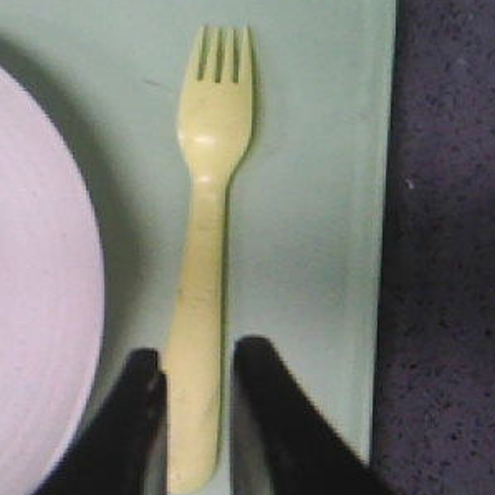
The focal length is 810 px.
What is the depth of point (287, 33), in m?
0.293
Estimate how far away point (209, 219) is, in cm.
27.9
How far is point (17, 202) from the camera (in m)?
0.283
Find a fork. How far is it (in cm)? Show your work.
Location: (216, 118)
Edge pixels: (194, 490), (220, 29)
Span in the image = sqrt((220 - 194)^2 + (490 - 29)^2) = 462 px
Actual span ≈ 15.8 cm
Depth = focal length * actual span / span in the image = 810 * 15.8 / 462 = 27.7 cm
